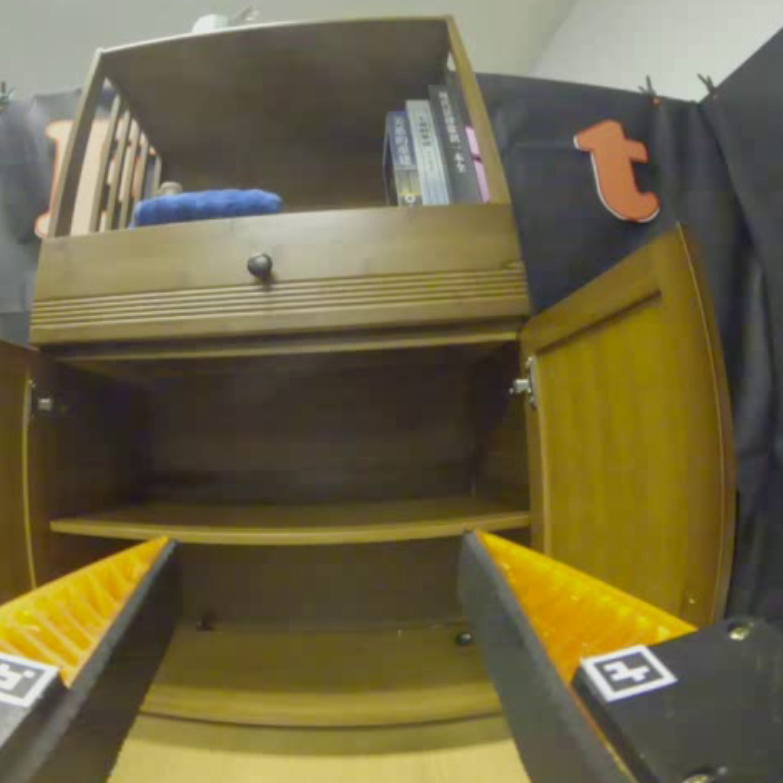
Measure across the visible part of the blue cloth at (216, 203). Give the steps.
True span ≈ 17.9 cm
Endpoints: (133, 212), (277, 198)
Span in the image = √((277 − 133)² + (212 − 198)²) = 145 px
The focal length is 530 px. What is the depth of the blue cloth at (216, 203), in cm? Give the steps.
Depth = focal length × true span / span in the image = 530 × 17.9 / 145 = 65.4 cm
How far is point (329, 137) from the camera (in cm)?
102.8
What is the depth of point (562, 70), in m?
1.993
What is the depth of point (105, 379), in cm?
72.9
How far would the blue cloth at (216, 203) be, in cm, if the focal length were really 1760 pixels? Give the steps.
Depth = focal length × true span / span in the image = 1760 × 17.9 / 145 = 217.3 cm
